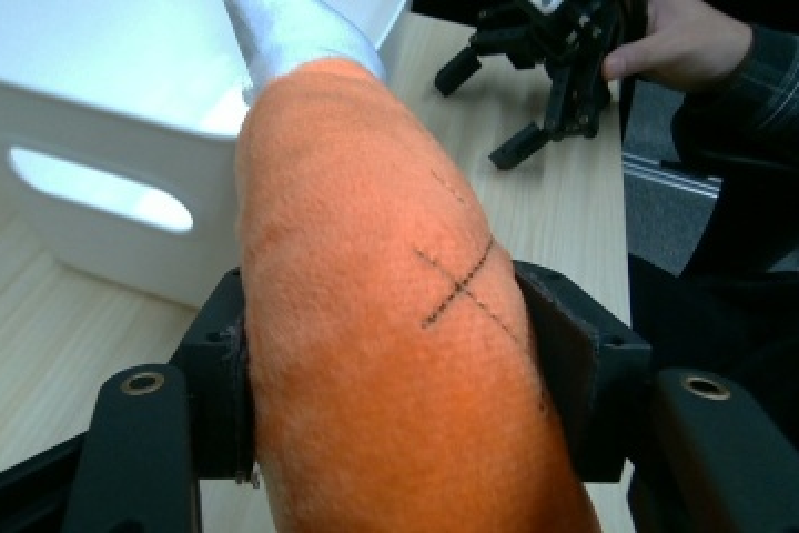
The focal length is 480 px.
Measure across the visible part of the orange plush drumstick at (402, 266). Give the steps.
Real size ~ 4.8 cm
Endpoints: (243, 281), (508, 257)
Apparent size = sqrt((508 - 243)**2 + (281 - 257)**2) = 266 px
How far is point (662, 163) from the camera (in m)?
1.409
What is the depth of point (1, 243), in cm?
29.9
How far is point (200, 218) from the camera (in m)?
0.197
